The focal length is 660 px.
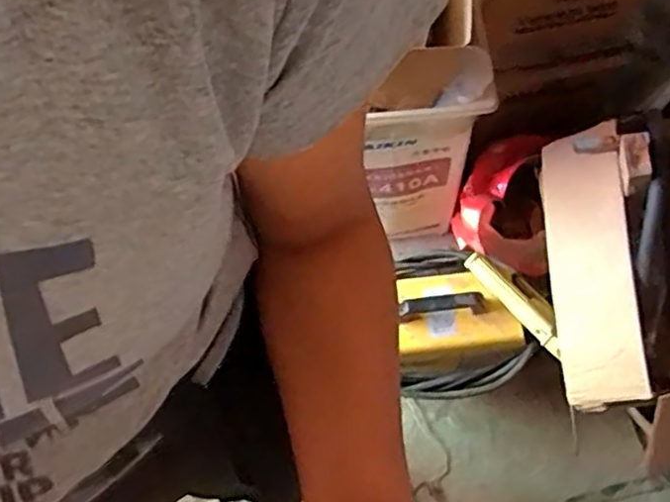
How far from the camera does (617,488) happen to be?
3.801 feet

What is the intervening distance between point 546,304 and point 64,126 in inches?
39.97

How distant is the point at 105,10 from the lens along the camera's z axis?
173 mm

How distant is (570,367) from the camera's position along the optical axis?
101.2 centimetres

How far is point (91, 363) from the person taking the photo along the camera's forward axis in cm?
25.5

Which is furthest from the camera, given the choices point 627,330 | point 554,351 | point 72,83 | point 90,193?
point 554,351

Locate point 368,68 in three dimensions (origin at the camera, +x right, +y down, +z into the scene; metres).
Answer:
(0.014, -0.073, 0.260)

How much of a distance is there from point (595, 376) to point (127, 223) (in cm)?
89.3

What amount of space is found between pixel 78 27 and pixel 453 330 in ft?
3.329

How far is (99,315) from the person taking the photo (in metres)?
0.238

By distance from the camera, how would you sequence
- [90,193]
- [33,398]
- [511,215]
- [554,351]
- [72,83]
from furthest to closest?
[511,215], [554,351], [33,398], [90,193], [72,83]

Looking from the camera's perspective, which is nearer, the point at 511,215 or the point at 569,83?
the point at 569,83

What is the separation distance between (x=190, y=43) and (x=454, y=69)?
30.11 inches

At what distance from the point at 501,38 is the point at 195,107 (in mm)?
1034

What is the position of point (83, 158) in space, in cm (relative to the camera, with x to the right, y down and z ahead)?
(-7.2, -2.7, 19.7)

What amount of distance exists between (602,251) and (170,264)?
2.864ft

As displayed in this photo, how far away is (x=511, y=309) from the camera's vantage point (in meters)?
1.104

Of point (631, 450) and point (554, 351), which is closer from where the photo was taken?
point (554, 351)

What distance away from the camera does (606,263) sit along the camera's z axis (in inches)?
38.34

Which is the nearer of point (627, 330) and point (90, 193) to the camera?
point (90, 193)

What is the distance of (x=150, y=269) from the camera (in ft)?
0.767

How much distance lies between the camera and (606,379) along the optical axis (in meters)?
0.942

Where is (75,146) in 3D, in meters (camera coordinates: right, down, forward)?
(-0.073, -0.030, 0.195)
